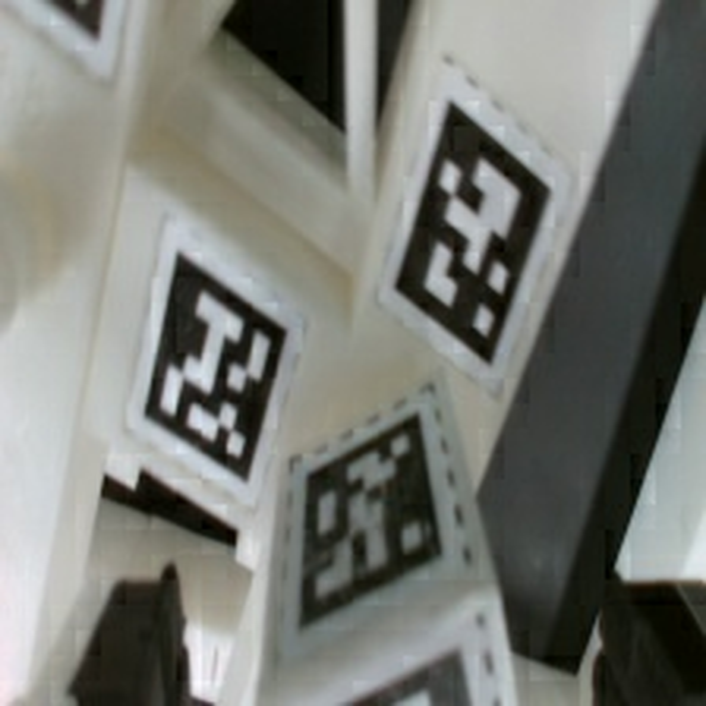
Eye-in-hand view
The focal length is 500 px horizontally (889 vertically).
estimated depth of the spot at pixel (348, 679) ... 6.4 cm
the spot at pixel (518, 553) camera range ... 22.0 cm
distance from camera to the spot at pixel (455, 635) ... 6.3 cm
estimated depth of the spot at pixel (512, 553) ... 22.0 cm
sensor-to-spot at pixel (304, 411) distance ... 10.2 cm
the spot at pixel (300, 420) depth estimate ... 10.2 cm
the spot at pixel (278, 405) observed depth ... 10.1 cm
